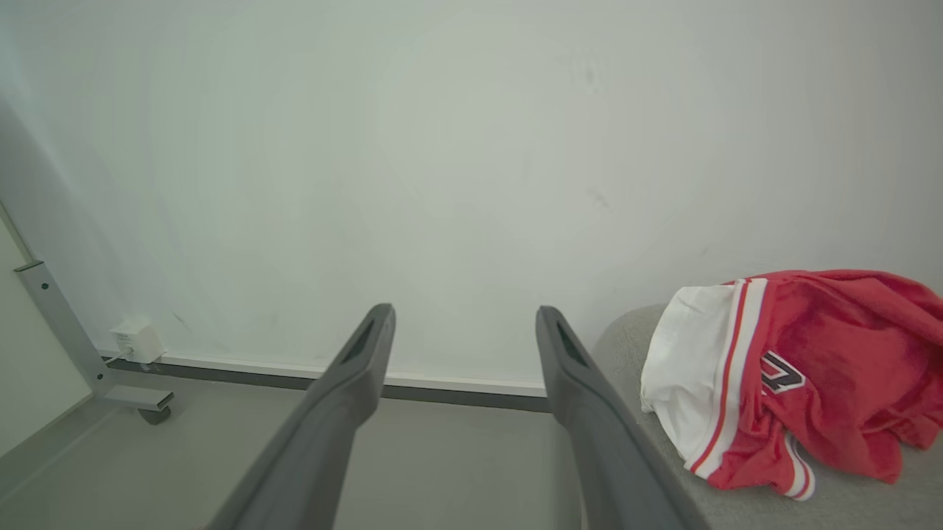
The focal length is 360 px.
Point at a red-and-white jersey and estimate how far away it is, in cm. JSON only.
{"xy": [793, 361], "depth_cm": 23.5}
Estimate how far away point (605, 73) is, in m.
0.452
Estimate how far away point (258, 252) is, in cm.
68.4
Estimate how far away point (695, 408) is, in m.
0.258
